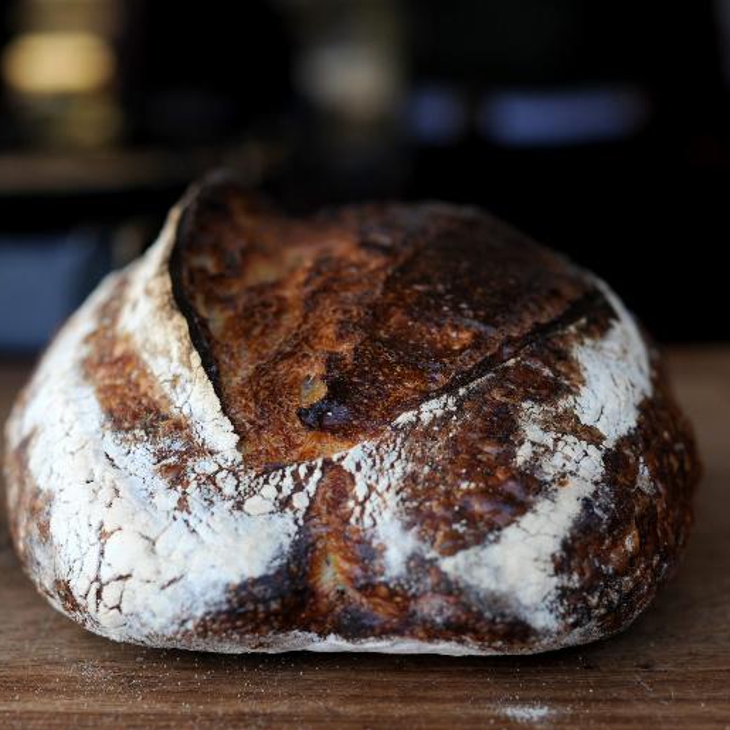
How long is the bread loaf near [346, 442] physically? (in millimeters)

230 mm

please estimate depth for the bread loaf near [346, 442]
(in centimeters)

52.9 cm

